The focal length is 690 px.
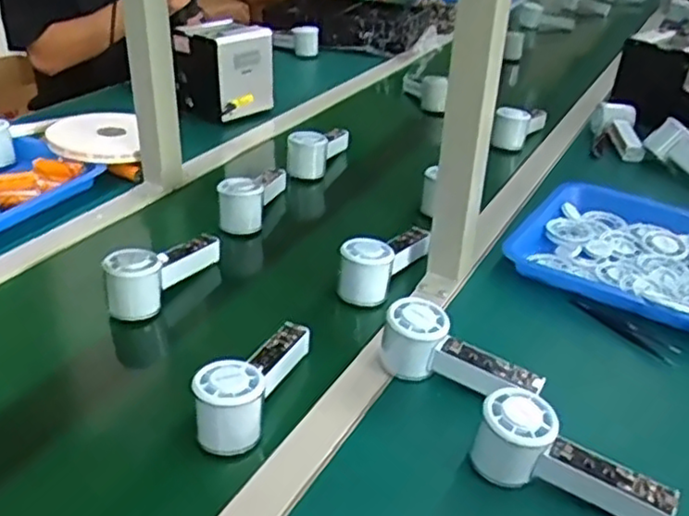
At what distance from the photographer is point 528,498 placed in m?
0.539

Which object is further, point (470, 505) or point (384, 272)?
point (384, 272)

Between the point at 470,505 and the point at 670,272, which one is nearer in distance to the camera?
the point at 470,505

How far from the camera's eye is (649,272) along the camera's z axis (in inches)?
31.86

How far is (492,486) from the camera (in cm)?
54.6

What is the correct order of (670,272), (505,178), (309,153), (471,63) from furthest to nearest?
(505,178) → (309,153) → (670,272) → (471,63)

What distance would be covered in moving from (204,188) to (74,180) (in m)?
0.214

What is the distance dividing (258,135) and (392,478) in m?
0.865

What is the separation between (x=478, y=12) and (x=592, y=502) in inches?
16.78

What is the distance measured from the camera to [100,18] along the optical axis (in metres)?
1.278

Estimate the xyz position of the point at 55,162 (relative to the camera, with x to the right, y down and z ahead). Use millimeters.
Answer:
(-385, -128, 915)

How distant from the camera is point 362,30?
1.541 meters

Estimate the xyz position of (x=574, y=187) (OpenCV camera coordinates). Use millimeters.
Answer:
(321, -99, 958)

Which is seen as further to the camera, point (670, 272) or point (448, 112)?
point (670, 272)

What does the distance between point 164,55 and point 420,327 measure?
1.662 feet

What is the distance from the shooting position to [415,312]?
63.2cm

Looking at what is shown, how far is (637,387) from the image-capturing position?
0.687 m

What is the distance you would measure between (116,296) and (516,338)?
0.421m

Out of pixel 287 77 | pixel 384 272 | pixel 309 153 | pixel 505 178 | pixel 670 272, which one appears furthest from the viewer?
pixel 287 77

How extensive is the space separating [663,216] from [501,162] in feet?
0.882

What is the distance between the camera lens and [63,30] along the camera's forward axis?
1.291 meters

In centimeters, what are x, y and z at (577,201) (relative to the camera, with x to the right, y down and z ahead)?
(31.8, -7.8, 93.9)

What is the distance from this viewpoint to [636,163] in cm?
107.8
